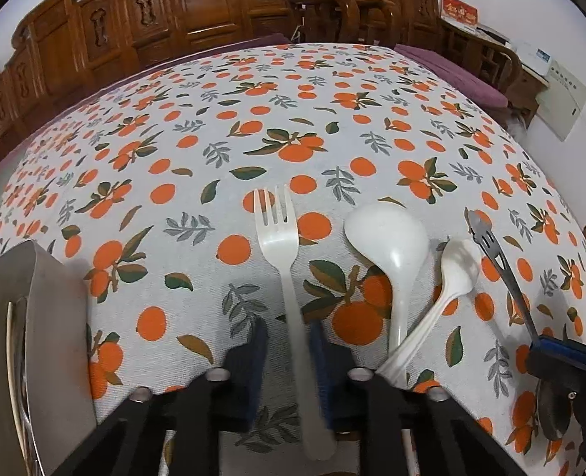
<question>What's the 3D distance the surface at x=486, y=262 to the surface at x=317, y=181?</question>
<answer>About 14.1 centimeters.</answer>
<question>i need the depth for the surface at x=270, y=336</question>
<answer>About 12.5 centimeters.</answer>
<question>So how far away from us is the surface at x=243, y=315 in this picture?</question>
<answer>About 13.0 centimeters.</answer>
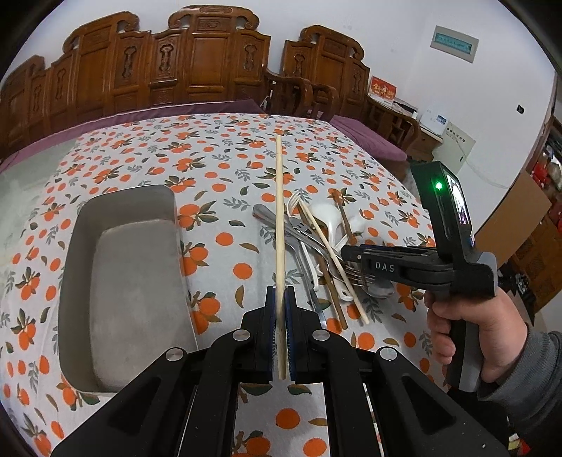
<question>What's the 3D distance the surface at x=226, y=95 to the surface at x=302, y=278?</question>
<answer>About 119.9 centimeters.</answer>
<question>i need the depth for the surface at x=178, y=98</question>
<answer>About 90.5 centimeters.</answer>
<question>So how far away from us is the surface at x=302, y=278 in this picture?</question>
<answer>About 24.2 centimeters.</answer>
